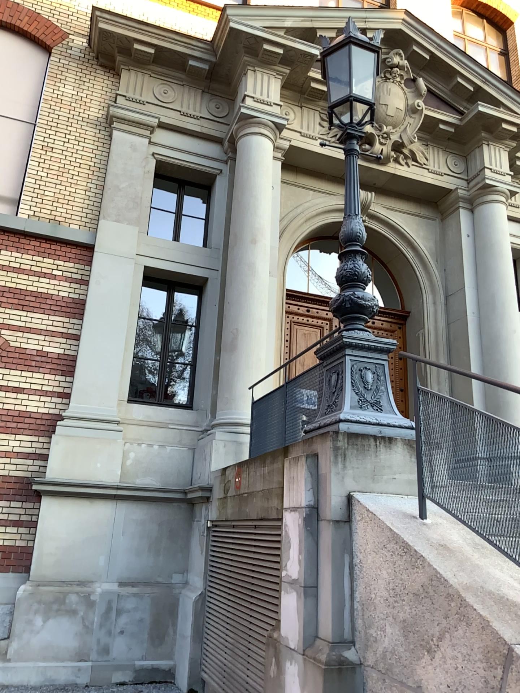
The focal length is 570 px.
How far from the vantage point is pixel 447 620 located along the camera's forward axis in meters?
2.58

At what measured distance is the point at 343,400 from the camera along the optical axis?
13.4 ft

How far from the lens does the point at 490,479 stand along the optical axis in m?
2.92

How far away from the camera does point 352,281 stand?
177 inches

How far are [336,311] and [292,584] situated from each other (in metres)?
2.05

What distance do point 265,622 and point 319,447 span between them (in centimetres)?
162

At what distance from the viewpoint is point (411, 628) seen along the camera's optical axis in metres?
2.84

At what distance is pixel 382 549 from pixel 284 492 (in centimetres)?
87

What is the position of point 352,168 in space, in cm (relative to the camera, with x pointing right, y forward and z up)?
(77, 478, 143)

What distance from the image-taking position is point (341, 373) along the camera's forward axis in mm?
4176

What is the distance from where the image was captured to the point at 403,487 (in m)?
3.67

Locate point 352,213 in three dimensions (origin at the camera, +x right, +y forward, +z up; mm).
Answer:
(768, 4738, 1034)

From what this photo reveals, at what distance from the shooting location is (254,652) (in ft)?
14.8

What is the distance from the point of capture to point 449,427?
3.28 m

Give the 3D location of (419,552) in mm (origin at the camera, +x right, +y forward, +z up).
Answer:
(809, 2889, -1073)
